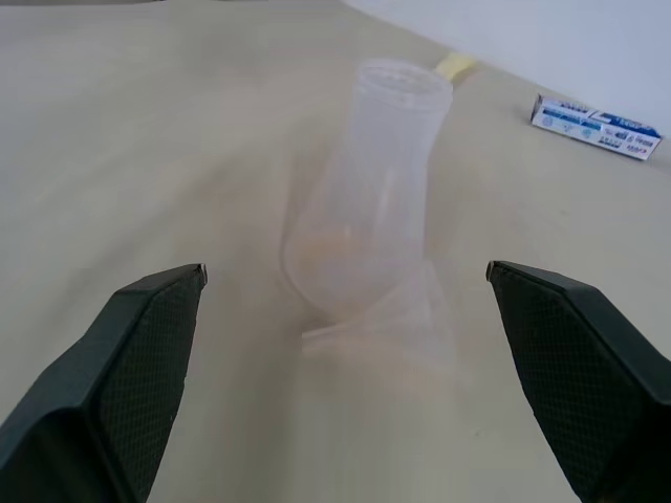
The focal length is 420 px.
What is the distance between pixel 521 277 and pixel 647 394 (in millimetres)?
35

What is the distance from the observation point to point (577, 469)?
0.068 meters

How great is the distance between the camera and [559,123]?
580mm

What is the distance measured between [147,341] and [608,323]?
76 millimetres

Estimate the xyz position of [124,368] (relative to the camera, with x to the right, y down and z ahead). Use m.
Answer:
(-0.031, 0.018, 0.061)

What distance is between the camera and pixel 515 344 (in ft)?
0.295

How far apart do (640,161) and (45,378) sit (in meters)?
0.710

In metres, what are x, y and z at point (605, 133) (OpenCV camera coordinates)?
(0.381, -0.162, 0.567)

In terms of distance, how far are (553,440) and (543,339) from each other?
0.72 inches

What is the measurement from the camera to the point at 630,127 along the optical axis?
1.830 ft

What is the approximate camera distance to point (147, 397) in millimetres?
68

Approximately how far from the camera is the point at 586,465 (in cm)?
6.6

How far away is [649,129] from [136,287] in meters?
0.692

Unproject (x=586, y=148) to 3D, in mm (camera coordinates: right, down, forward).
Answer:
(358, -143, 572)

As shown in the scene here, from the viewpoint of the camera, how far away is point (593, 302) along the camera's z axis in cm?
7.2

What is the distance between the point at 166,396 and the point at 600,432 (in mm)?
72

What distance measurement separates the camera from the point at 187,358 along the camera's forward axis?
8.7 cm

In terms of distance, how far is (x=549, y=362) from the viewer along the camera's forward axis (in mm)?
76
